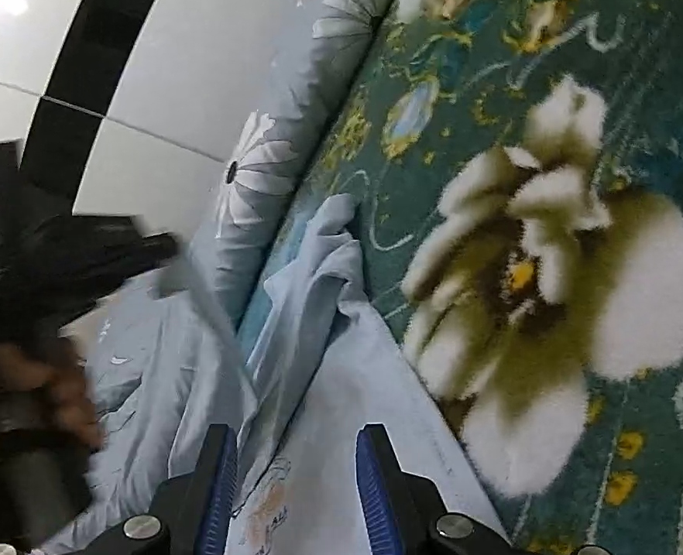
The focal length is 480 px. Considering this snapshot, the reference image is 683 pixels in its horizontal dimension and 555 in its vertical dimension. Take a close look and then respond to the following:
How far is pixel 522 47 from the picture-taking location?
220 mm

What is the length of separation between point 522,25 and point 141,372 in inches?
42.07

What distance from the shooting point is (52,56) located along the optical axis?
58.11 inches

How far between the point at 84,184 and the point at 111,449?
1.253 m

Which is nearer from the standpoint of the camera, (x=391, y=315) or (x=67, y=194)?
(x=391, y=315)

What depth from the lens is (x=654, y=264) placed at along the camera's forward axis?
0.116 m

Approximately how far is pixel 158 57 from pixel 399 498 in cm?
188.8

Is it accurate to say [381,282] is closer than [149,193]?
Yes

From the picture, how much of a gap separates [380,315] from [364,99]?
0.943 ft

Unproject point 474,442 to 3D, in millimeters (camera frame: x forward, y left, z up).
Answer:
(160, -49, -59)

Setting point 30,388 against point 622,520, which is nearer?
point 622,520

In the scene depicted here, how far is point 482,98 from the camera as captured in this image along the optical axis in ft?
0.802

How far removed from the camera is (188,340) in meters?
0.662

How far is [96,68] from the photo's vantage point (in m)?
1.546

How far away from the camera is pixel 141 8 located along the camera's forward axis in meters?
1.501

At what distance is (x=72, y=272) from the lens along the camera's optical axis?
0.656ft

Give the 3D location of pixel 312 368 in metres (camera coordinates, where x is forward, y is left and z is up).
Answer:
(0.326, 0.020, -0.063)

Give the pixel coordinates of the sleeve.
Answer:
(217,326)
